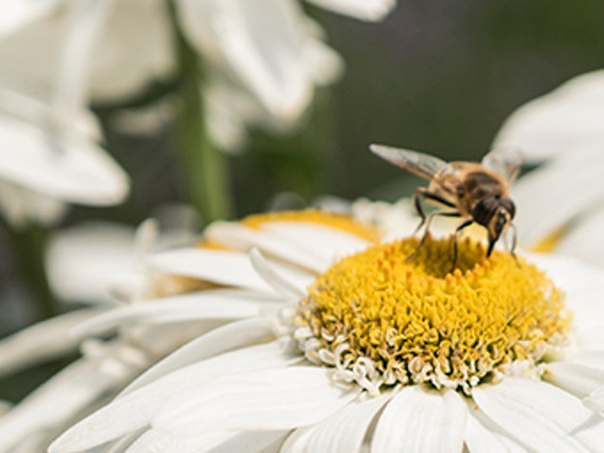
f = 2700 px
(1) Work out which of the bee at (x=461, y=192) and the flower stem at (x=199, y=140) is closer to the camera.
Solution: The bee is nearer.
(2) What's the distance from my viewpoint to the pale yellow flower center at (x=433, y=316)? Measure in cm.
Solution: Around 23.6 cm.
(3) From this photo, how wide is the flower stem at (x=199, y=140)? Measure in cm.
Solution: That'd be about 0.4 cm.
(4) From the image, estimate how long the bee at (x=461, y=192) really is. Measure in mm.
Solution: Approximately 15 mm.
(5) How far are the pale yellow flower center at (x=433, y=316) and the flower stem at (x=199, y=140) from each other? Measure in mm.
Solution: My estimate is 79 mm.
